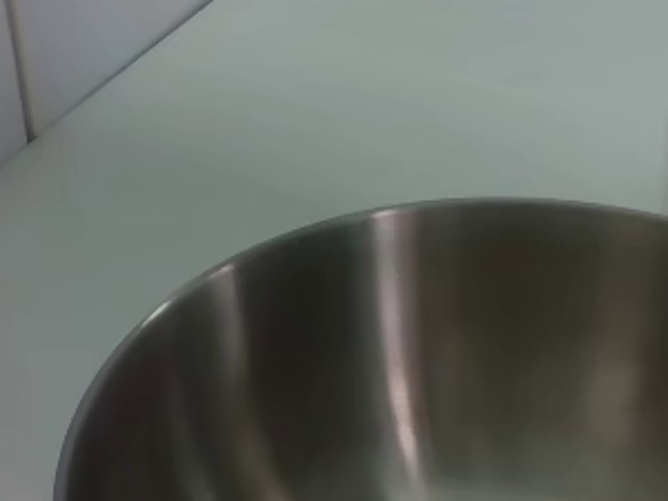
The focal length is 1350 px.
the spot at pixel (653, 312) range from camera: 0.400 metres
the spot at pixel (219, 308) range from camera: 0.369 metres
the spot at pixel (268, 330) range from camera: 0.381 metres
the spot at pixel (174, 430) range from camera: 0.358 metres
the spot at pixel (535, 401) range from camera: 0.413 metres
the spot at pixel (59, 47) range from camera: 0.602 metres
